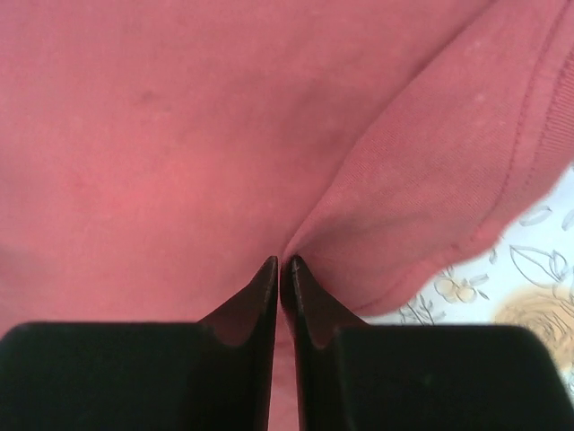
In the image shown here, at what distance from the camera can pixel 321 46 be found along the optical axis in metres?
0.154

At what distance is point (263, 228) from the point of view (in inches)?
7.17

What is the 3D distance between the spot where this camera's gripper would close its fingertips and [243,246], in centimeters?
4.4

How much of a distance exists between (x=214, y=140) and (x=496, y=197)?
0.132 m

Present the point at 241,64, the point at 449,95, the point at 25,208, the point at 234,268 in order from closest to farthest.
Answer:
the point at 449,95
the point at 241,64
the point at 234,268
the point at 25,208

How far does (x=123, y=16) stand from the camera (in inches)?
6.71

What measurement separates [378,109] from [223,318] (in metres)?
0.115

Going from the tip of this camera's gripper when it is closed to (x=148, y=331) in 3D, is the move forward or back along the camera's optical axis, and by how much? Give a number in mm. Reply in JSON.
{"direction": "back", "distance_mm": 111}

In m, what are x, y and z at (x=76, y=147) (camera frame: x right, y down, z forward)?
(-0.118, -0.040, 0.195)

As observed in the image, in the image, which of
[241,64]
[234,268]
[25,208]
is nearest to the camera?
[241,64]

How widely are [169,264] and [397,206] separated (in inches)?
5.05

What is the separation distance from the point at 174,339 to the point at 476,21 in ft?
0.515

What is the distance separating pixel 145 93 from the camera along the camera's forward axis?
17.8 centimetres

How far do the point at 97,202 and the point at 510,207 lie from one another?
0.212 meters

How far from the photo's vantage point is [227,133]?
0.569ft

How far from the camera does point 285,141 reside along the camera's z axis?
0.551 feet

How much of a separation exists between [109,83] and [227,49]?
0.067 m

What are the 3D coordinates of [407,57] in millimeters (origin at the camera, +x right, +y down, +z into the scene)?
(51, -68, 147)

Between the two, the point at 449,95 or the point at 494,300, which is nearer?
the point at 449,95

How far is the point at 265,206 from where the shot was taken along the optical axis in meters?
0.179

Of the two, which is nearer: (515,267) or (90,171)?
(515,267)

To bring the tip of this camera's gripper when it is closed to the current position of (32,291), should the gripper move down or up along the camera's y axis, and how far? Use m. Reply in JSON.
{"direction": "down", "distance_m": 0.029}

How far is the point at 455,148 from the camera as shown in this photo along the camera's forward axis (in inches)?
5.75

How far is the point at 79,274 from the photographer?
21.8cm

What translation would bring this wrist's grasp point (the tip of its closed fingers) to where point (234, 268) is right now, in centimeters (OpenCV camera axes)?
(-2.7, 0.7, 4.2)

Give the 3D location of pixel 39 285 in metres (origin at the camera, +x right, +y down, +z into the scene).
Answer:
(-0.163, 0.044, 0.229)

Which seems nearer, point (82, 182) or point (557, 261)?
point (557, 261)
